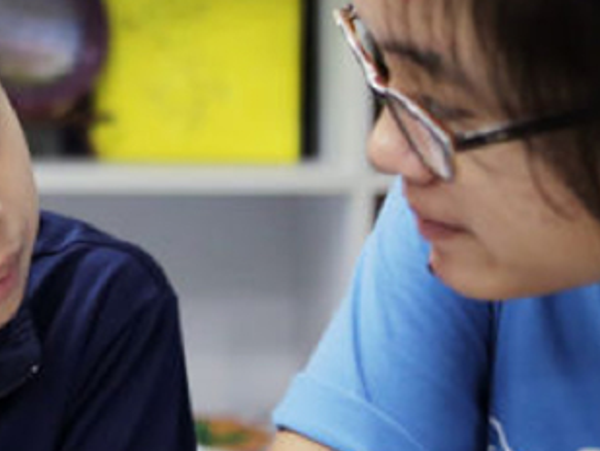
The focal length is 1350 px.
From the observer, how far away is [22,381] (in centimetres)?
96

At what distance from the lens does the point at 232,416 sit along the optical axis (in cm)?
194

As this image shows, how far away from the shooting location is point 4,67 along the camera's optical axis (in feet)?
5.86

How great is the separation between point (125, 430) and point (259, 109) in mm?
824

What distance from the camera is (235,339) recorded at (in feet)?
6.58

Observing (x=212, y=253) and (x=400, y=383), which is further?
(x=212, y=253)

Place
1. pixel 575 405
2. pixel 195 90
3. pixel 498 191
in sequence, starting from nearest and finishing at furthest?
pixel 498 191 < pixel 575 405 < pixel 195 90

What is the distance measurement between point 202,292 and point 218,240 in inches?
3.2

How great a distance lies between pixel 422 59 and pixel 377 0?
39 millimetres

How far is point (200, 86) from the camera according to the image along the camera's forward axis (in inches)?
68.4

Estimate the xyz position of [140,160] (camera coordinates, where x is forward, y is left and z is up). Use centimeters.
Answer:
(175, 21, 8)

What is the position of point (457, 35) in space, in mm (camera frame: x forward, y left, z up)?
(655, -75, 90)

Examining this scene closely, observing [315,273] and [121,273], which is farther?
[315,273]

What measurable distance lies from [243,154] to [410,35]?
1.08 metres

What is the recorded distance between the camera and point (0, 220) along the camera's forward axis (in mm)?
864

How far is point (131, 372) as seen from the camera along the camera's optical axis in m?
0.99

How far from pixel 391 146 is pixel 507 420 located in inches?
9.2

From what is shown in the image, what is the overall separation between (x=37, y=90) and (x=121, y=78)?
4.4 inches

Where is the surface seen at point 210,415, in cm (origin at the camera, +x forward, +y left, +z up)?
(197, 13, -28)

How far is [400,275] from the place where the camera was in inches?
33.1

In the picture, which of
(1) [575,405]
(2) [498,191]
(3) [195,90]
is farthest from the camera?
(3) [195,90]

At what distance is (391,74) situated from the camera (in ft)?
2.29

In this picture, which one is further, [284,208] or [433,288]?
[284,208]
